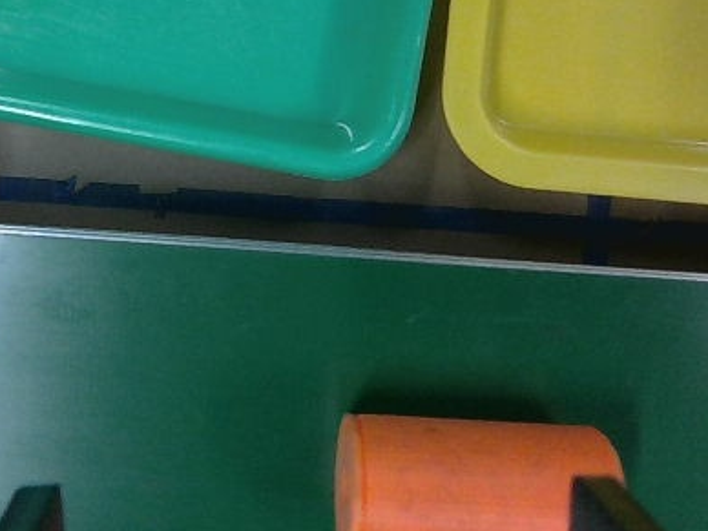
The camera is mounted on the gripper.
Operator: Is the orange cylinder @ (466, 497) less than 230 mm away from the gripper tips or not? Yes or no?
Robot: yes
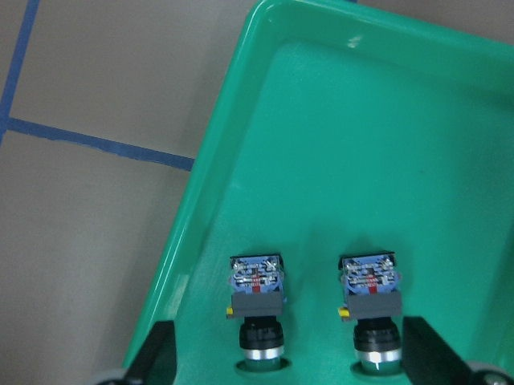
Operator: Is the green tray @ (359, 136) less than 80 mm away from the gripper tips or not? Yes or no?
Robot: no
